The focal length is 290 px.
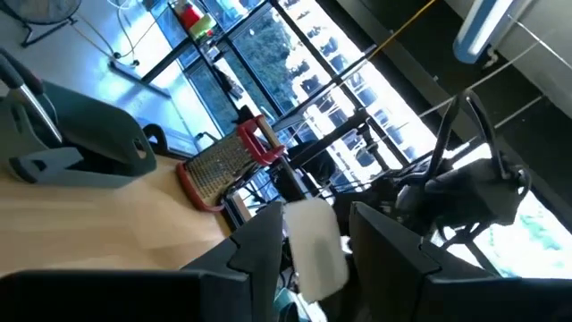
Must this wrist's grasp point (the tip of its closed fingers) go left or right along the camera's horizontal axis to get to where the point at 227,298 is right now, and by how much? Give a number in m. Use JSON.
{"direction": "left", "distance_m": 0.019}

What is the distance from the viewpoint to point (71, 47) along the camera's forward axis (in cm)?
243.1

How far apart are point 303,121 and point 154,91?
1779 mm

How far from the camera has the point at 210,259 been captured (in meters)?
0.06

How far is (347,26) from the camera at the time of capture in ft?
12.00

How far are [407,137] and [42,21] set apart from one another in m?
3.54

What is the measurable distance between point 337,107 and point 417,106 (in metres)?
0.93

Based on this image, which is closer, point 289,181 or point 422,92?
point 289,181

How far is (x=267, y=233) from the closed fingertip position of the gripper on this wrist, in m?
0.04

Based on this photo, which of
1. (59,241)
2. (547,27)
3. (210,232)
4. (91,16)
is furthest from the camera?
(91,16)

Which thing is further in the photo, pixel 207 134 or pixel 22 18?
pixel 207 134

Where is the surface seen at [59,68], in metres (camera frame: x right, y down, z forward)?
(-1.720, -0.718, 2.144)

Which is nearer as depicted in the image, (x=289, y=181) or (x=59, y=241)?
(x=59, y=241)

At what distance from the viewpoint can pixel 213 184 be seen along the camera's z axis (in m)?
0.71

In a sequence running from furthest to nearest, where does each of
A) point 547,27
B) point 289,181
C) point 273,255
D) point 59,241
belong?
point 547,27
point 289,181
point 59,241
point 273,255

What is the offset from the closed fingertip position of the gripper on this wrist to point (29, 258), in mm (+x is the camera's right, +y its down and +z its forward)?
(-315, 92, 226)

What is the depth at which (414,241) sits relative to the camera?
0.07 m

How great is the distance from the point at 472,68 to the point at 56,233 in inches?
151.20

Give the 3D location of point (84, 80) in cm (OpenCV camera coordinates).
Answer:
(-164.8, -67.8, 230.8)

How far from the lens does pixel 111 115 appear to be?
0.53 metres

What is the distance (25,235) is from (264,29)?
417.7 cm

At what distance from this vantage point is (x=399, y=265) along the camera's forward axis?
0.07 m

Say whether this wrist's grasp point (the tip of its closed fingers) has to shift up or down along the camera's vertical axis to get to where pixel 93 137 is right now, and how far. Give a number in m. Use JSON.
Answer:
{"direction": "up", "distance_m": 0.067}

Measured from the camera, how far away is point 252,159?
2.283ft

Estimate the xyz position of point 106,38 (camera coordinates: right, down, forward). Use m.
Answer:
(-1.917, -1.319, 3.014)

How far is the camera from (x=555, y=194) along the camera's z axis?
2844 millimetres

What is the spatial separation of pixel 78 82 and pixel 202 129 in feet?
4.73
